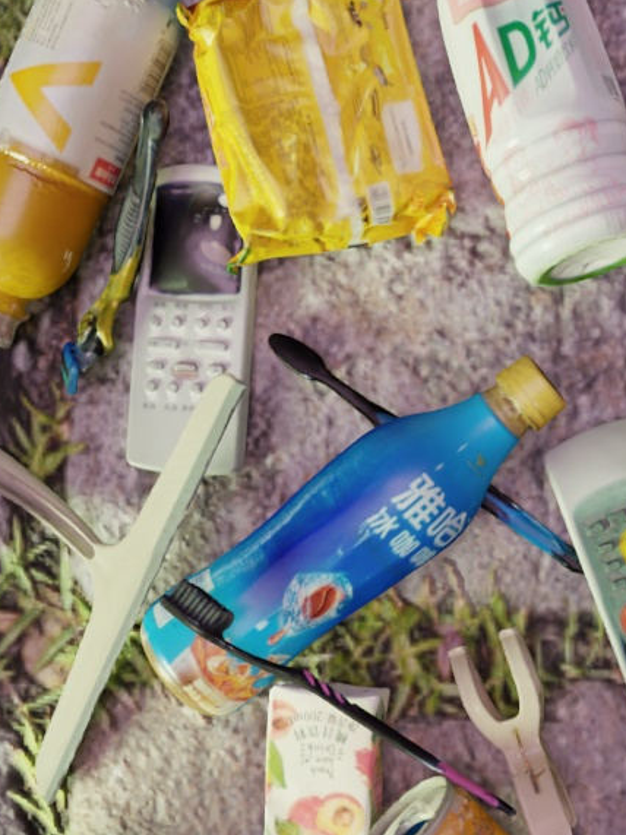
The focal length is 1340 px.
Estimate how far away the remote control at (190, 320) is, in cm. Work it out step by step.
Edge pixels: (182, 165), (161, 471)
Actual span across the line of sight ≈ 14.9 cm
Span in the image = √((182 - 161)² + (471 - 165)²) = 307 px
Depth = focal length × actual span / span in the image = 1340 × 14.9 / 307 = 65.0 cm
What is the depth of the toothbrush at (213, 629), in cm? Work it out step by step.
Edge pixels: (174, 584), (502, 813)
Actual span across the line of sight ≈ 17.7 cm
Span in the image = √((502 - 174)² + (813 - 584)²) = 400 px
Depth = focal length × actual span / span in the image = 1340 × 17.7 / 400 = 59.3 cm
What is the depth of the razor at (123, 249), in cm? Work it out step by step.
Edge pixels: (166, 107), (69, 394)
Actual span across the line of sight ≈ 14.5 cm
Span in the image = √((166 - 69)² + (394 - 107)²) = 303 px
Depth = focal length × actual span / span in the image = 1340 × 14.5 / 303 = 64.1 cm
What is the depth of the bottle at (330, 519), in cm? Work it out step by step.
Edge pixels: (164, 685), (546, 377)
Actual span across the line of sight ≈ 22.3 cm
Span in the image = √((546 - 164)² + (685 - 377)²) = 491 px
Depth = focal length × actual span / span in the image = 1340 × 22.3 / 491 = 60.9 cm
